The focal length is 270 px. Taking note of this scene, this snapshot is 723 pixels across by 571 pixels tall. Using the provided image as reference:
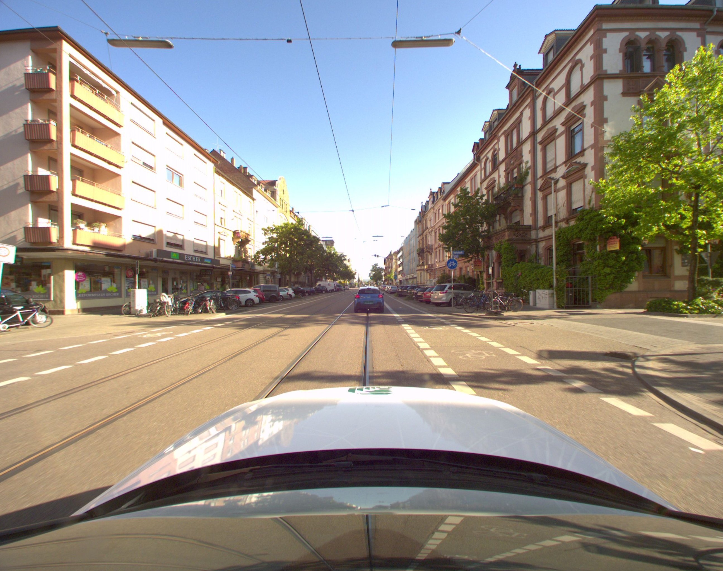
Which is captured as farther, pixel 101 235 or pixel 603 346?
pixel 101 235

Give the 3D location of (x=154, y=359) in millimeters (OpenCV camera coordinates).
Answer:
(-4643, 1635, 5936)

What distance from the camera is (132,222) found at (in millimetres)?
19687

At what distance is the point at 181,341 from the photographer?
7.94 m

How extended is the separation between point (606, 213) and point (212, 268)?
1173 inches

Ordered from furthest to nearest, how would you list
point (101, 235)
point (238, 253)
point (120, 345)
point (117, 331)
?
point (238, 253), point (101, 235), point (117, 331), point (120, 345)

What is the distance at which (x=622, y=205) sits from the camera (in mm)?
12422

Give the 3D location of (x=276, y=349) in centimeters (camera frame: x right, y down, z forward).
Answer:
(-223, 159, 665)

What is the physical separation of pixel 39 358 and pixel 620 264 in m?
22.5

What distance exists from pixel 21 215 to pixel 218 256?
53.3ft

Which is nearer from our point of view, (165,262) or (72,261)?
(72,261)

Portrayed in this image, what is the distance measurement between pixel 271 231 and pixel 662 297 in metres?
36.7

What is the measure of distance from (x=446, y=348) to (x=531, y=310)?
34.4 feet

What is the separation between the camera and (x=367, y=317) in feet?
43.4

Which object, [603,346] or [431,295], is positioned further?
[431,295]

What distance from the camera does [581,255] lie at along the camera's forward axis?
55.3ft

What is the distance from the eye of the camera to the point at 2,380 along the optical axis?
469cm

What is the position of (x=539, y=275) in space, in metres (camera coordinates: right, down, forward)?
(10.34, -0.49, 16.15)

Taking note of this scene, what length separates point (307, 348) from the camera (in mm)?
6806

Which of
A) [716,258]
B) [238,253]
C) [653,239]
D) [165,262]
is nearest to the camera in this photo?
[653,239]

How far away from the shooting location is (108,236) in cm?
1743

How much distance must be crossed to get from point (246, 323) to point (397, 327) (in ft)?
21.2

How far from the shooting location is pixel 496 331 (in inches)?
340
